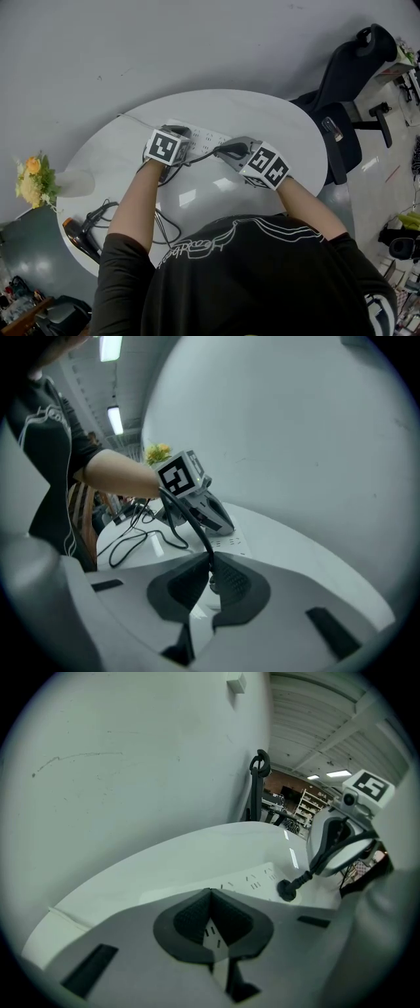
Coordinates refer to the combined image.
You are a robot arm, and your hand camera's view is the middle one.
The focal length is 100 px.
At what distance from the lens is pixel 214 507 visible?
0.236 meters

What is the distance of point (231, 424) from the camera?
318mm

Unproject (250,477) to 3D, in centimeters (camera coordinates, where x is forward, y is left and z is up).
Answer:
(34.7, -15.0, 9.6)

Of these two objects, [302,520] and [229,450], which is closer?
[302,520]

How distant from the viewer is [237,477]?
0.393 meters

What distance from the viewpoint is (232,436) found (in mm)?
338

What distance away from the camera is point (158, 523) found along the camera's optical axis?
0.386 m

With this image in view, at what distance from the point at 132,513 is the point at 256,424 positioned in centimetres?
72.2

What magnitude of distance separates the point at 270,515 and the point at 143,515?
1.985 ft

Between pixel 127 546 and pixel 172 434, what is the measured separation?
0.870 meters

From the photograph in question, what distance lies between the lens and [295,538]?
0.210m

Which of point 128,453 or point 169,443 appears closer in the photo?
point 169,443

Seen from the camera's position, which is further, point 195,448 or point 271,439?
point 195,448

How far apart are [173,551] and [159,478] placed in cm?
19.5

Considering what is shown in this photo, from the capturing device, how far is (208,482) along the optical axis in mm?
207

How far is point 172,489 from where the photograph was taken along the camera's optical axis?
158mm

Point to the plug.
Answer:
(211, 583)

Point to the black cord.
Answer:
(197, 527)

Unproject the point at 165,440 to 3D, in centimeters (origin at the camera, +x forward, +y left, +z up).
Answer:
(87.7, 47.6, 65.4)
